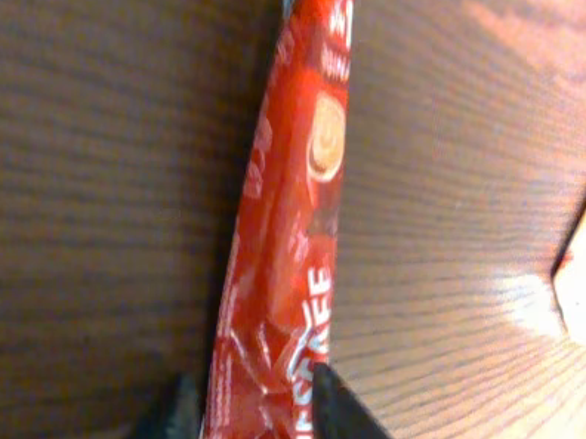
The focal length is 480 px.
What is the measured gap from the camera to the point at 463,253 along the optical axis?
6.70 inches

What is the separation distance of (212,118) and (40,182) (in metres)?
0.04

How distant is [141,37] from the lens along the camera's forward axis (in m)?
0.08

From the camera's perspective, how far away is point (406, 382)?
156 millimetres

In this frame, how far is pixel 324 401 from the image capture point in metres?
0.08

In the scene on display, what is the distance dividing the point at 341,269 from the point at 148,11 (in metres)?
0.08

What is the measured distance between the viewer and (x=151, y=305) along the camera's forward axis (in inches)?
3.47

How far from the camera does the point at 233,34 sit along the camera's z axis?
0.307 feet

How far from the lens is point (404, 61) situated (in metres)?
0.13

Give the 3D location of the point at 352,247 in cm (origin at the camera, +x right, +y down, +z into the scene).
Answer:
(1.5, 0.7, 12.8)

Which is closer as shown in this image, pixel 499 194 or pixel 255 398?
pixel 255 398

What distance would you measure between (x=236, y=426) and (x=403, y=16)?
0.11 m

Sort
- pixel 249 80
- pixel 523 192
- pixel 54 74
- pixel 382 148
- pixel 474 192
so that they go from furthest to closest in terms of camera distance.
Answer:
pixel 523 192 > pixel 474 192 > pixel 382 148 > pixel 249 80 > pixel 54 74

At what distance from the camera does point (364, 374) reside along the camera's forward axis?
0.14 meters

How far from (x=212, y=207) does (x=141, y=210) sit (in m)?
0.02

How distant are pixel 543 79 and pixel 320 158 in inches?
5.67

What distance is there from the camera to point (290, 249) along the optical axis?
0.09 m

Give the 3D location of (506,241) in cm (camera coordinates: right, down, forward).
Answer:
(8.1, 0.9, 19.3)

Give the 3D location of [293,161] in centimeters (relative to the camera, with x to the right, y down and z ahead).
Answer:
(0.0, -1.0, 8.7)

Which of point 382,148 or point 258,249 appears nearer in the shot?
point 258,249

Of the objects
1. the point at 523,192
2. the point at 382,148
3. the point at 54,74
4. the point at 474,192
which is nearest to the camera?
the point at 54,74

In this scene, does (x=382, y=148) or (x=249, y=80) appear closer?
(x=249, y=80)

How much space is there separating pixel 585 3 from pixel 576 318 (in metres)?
0.14
